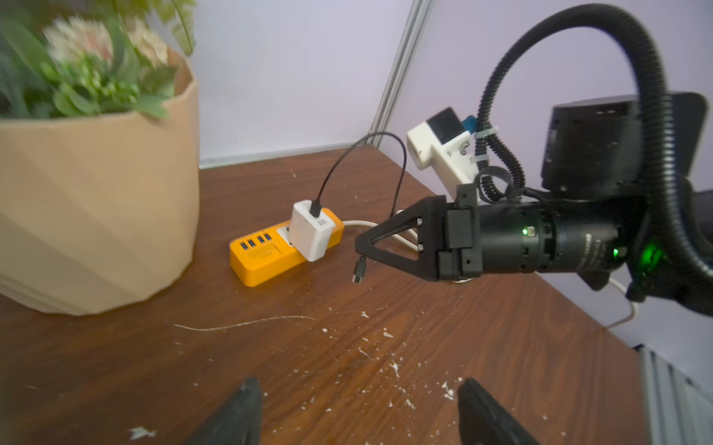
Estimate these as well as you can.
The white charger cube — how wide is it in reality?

around 0.057 metres

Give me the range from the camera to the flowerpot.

around 0.146 metres

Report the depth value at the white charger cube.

around 0.291 metres

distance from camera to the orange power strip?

around 0.299 metres

